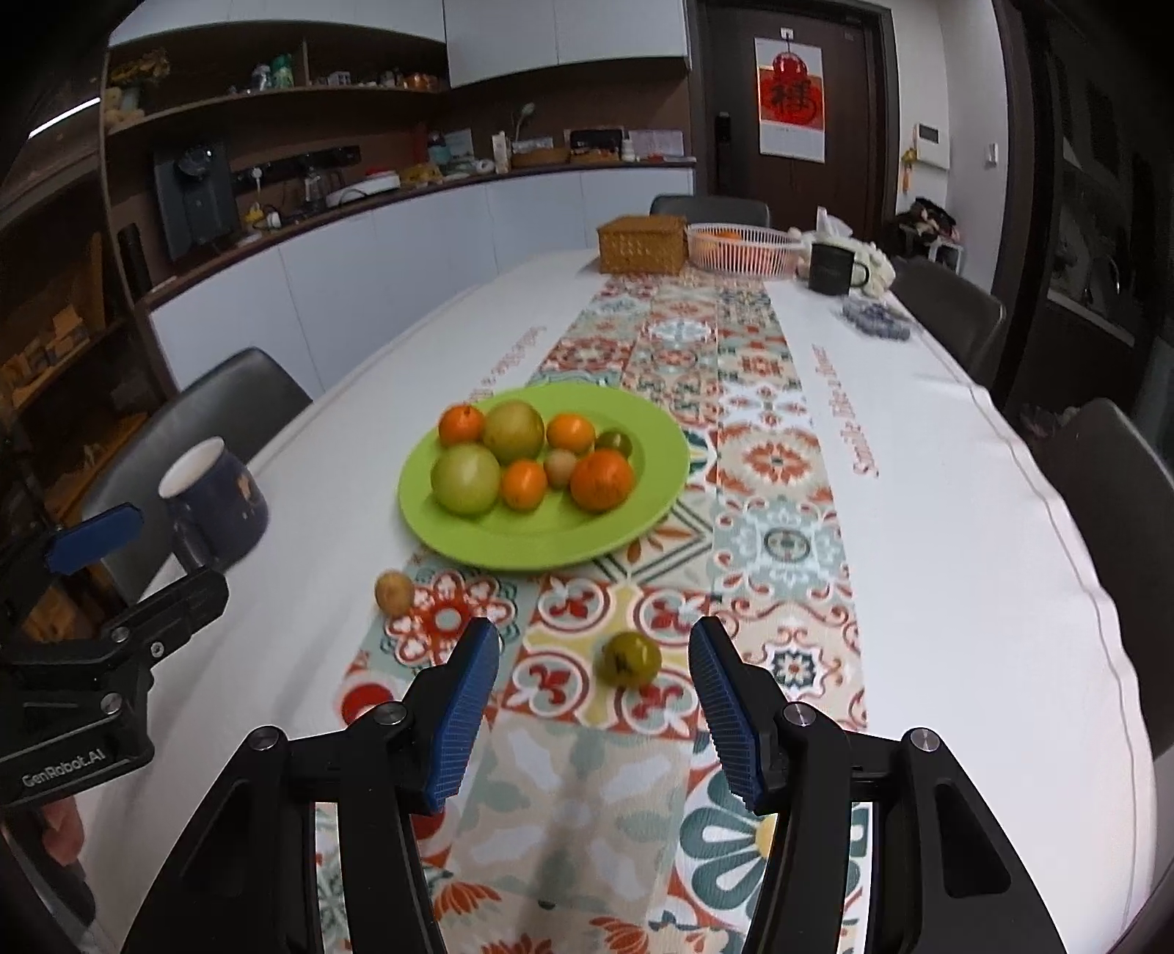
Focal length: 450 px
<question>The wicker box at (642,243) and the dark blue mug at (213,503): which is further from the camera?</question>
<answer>The wicker box.</answer>
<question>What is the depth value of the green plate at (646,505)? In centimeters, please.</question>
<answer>29.0 centimeters.</answer>
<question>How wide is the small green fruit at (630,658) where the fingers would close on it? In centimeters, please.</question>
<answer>2.9 centimeters.</answer>
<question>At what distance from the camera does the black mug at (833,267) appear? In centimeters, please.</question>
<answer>66.1 centimeters.</answer>
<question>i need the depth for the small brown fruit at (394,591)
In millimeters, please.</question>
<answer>247 millimeters.</answer>
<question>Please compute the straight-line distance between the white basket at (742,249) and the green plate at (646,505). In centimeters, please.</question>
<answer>71.5 centimeters.</answer>
